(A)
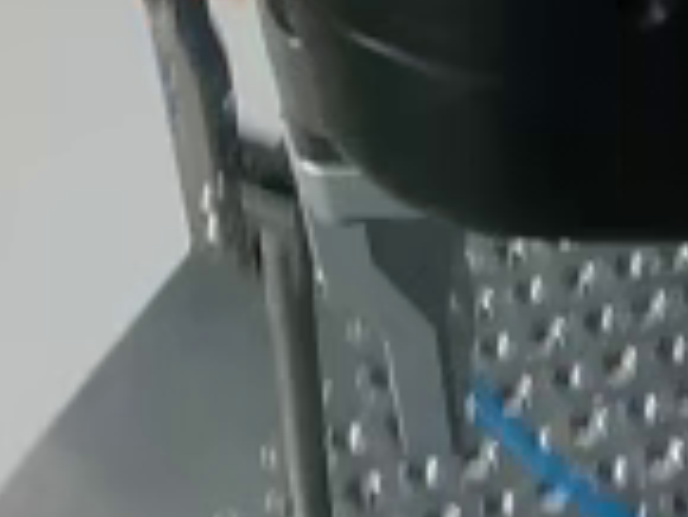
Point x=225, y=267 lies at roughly 0.379 m from the camera.
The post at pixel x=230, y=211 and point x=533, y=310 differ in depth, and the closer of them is the post at pixel x=230, y=211.
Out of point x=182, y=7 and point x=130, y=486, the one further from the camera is point x=130, y=486.
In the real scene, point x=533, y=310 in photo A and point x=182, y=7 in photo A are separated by 0.179 m, point to point.
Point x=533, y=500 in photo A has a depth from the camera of 0.333 m.
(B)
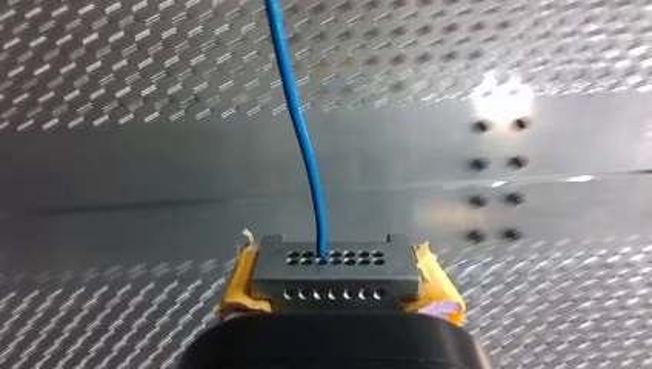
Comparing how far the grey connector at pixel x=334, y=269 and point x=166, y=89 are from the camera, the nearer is the grey connector at pixel x=334, y=269.
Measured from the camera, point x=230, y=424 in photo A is 0.349 m away.
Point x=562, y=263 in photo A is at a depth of 0.377 m.
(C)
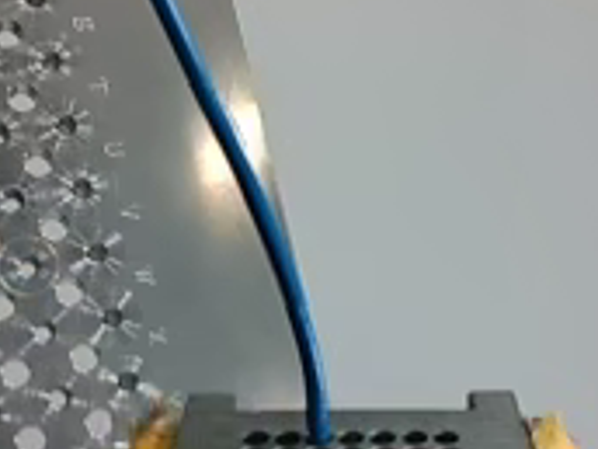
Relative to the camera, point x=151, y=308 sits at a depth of 0.321 m.
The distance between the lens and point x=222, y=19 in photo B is 0.348 m.
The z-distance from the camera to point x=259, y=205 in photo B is 0.380 m.
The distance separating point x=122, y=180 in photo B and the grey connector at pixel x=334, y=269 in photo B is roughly 0.310 m.
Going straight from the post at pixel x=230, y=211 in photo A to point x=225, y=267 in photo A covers 0.142 m.
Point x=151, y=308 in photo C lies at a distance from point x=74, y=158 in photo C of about 0.051 m.
